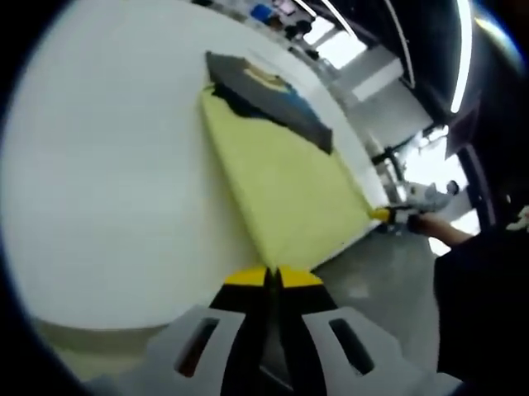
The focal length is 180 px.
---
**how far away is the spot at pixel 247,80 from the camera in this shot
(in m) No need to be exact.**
0.3

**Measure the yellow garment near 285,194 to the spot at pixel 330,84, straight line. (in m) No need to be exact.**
2.9

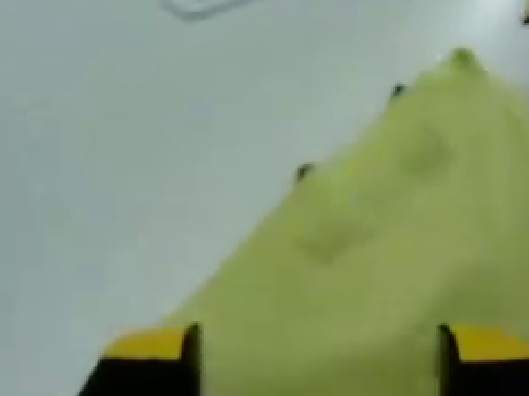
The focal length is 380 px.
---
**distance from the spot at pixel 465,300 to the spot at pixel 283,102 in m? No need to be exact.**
0.2

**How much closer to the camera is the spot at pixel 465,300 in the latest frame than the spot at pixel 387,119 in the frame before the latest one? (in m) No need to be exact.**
3.6

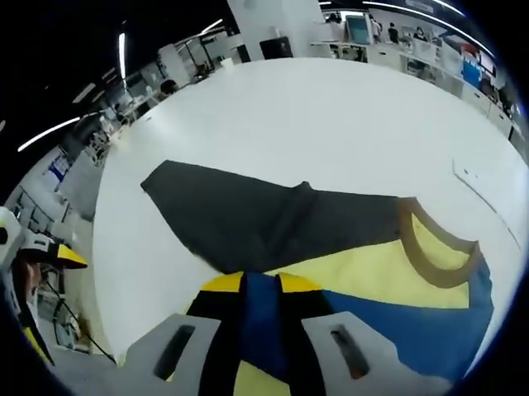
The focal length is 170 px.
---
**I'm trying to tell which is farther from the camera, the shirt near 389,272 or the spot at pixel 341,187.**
spot at pixel 341,187

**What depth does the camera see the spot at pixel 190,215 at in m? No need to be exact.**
0.2

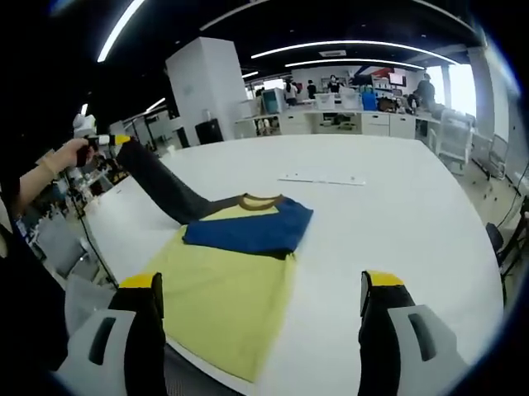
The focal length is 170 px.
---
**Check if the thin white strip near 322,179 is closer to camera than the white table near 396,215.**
nope

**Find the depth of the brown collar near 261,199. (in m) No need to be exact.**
0.5

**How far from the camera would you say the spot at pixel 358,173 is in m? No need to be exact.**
0.5

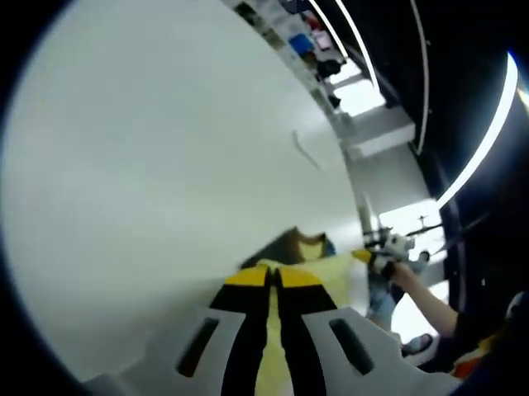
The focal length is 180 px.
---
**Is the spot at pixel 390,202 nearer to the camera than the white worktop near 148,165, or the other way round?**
white worktop near 148,165

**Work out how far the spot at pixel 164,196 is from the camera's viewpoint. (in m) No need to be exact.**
0.1

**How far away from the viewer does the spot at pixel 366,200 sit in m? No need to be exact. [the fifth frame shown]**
2.3

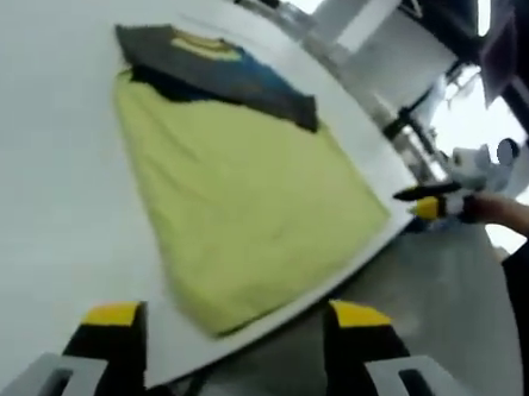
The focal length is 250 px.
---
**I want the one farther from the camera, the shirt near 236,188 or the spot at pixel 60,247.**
shirt near 236,188

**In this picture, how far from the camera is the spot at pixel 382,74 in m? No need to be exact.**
4.2

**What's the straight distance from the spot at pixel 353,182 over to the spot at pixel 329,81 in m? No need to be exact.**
0.6

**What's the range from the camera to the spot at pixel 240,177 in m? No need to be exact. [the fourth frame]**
0.7

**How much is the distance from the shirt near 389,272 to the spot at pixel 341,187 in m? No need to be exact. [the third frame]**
0.1

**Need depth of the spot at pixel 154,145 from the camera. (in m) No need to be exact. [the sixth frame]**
0.2

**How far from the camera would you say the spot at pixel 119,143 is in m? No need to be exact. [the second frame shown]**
0.2

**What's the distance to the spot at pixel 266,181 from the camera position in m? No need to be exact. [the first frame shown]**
0.2

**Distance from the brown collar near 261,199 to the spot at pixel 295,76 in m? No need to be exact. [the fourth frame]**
6.6

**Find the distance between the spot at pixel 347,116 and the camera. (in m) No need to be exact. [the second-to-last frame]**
2.4

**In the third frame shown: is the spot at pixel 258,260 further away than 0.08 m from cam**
yep

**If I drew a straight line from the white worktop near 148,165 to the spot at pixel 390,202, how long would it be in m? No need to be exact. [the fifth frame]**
5.2

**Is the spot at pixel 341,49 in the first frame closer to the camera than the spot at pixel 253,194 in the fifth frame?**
nope

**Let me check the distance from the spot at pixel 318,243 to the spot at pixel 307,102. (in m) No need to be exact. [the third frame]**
0.3

